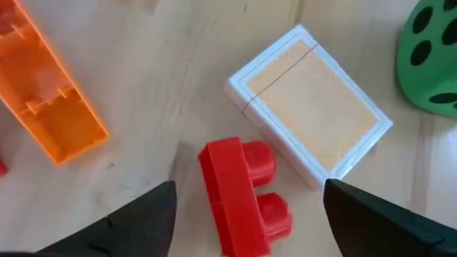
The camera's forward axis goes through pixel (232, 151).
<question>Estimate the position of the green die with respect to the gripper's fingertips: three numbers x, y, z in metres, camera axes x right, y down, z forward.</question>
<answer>(0.118, -0.080, 0.051)</answer>
